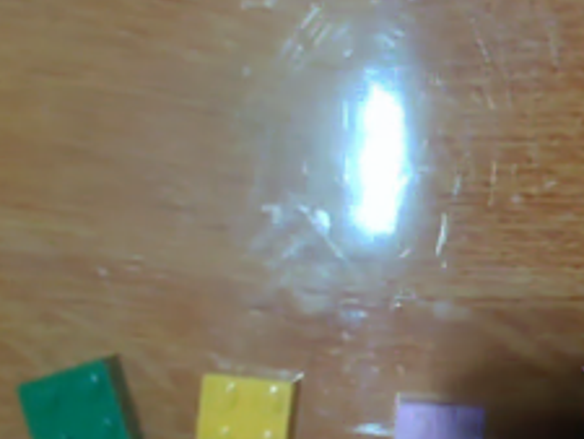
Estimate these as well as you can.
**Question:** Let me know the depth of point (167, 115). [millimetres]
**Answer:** about 226 millimetres

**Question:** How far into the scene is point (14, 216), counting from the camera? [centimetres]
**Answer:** about 22.8 centimetres

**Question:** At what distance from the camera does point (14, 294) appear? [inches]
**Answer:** about 8.9 inches

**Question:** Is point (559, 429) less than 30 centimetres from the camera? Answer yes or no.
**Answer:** yes

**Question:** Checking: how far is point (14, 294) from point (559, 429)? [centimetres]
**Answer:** about 10.5 centimetres

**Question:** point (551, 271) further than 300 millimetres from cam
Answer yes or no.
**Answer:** no

